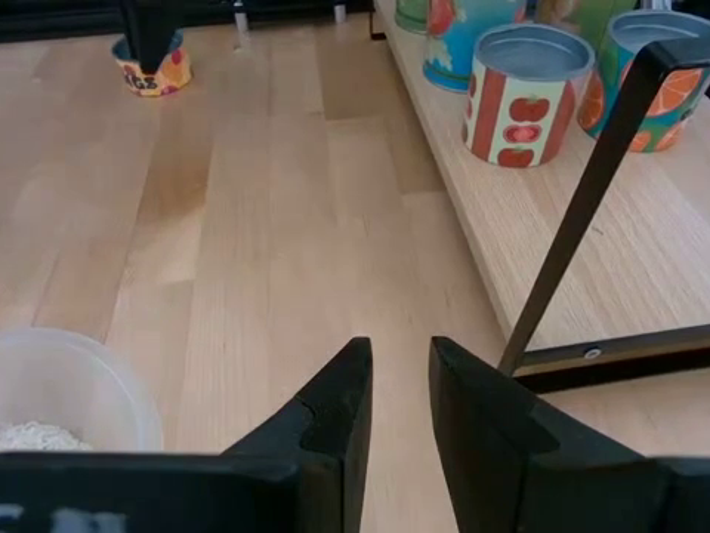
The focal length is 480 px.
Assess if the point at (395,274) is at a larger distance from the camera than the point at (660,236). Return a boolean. True
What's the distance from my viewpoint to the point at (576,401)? 241 millimetres.
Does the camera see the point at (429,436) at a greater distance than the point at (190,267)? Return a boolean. False
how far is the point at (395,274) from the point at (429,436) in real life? 102 millimetres.
